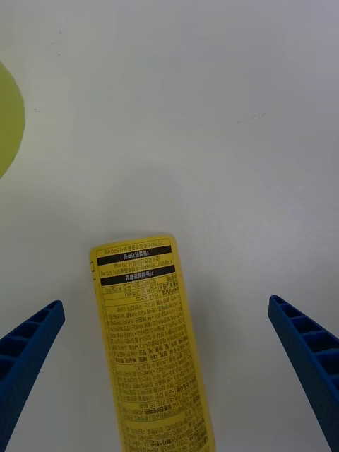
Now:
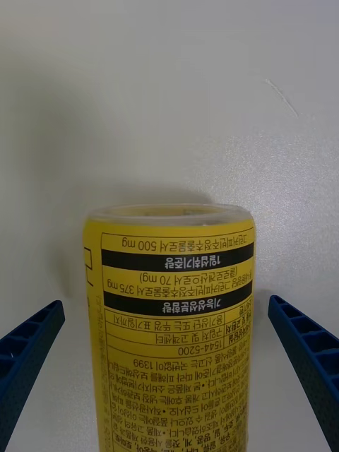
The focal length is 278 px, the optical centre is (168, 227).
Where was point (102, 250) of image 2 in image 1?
[97, 258]
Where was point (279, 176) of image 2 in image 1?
[196, 214]
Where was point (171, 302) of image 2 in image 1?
[129, 274]
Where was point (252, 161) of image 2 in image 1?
[180, 209]
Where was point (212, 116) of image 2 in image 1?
[154, 191]
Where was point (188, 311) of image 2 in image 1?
[137, 278]
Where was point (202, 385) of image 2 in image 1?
[152, 316]
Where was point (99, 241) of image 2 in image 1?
[95, 255]
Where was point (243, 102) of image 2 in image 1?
[169, 181]
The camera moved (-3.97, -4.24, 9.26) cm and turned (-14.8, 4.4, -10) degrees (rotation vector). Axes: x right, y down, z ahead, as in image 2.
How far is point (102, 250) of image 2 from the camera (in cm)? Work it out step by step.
Same point in image 1: (97, 258)
Lens distortion: small
With the camera's turn undone = (97, 258) rotated by (14.8, -4.4, 10) degrees = (75, 171)
Disparity in y = 171 - 250 = -79 px
Pixels from centre = 171 - 227 = -56 px
Depth = (focal length * move down - pixels from centre * move ahead) / disparity = (278 * (-4.24) - (-56) * 9.26) / (-79) = (-1178.72 - (-518.56)) / (-79) = -660.16 / (-79) = 8.4 cm
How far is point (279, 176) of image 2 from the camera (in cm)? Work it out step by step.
Same point in image 1: (196, 214)
Lens distortion: small
With the camera's turn undone = (196, 214) rotated by (14.8, -4.4, 10) degrees = (184, 144)
Disparity in x = 184 - 279 = -95 px
Pixels from centre = 184 - 168 = 16 px
Depth = (focal length * move right - pixels from centre * move ahead) / disparity = (278 * (-3.97) - 16 * 9.26) / (-95) = (-1103.66 - 148.16) / (-95) = -1251.82 / (-95) = 13.2 cm
